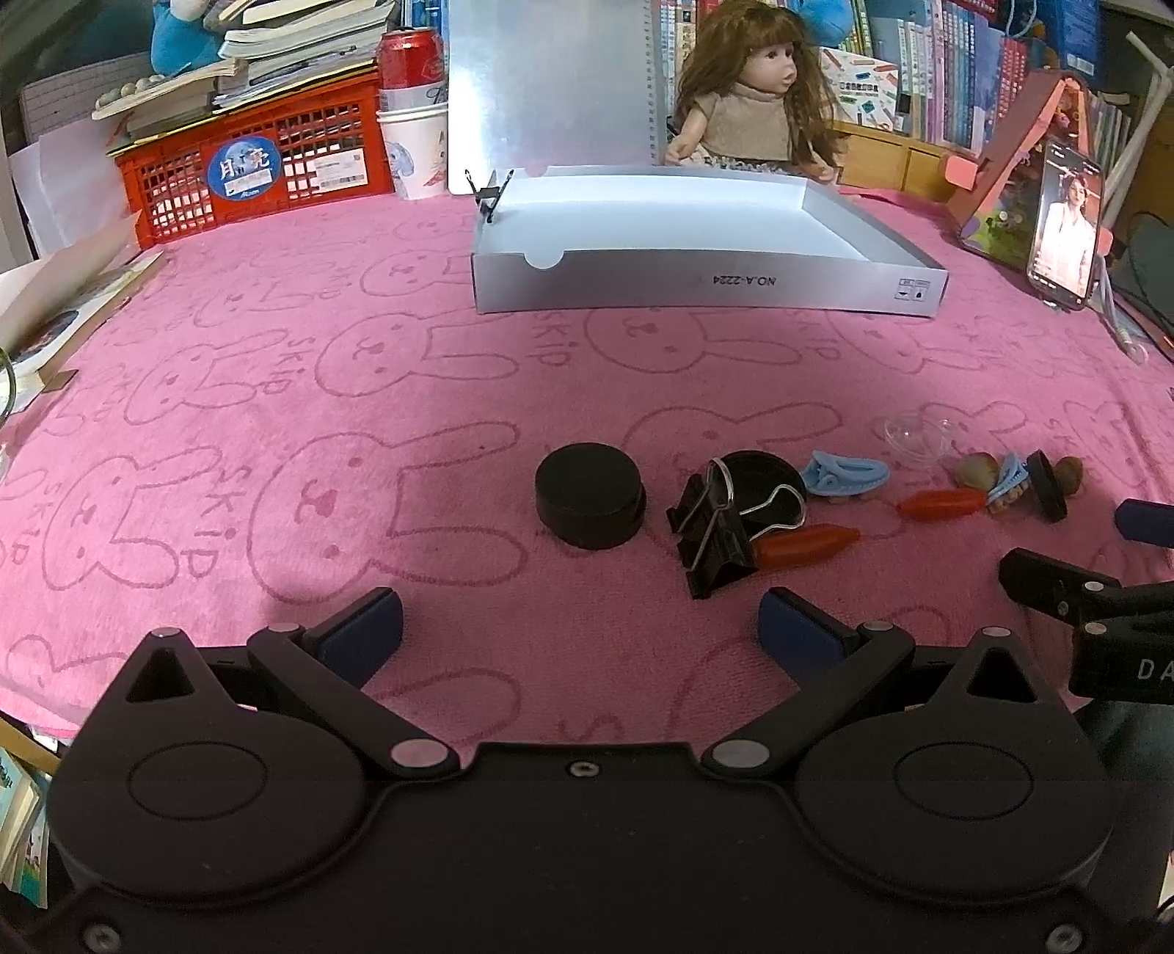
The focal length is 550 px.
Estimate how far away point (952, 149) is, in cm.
55.2
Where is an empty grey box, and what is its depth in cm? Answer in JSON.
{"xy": [705, 283], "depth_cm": 28.6}
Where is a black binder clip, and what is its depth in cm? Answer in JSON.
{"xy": [716, 540], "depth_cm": 15.6}
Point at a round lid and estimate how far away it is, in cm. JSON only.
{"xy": [764, 478], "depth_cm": 18.4}
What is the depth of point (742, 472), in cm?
18.6
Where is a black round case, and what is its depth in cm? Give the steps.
Location: (589, 496)
Opposite edges: (536, 496), (646, 496)
Apparent size = 646 − 536 = 110 px
Physical size ≈ 3.4 cm
Depth = focal length × physical size ÷ apparent size = 550 × 3.4 ÷ 110 = 17.0 cm
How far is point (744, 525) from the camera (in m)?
0.15
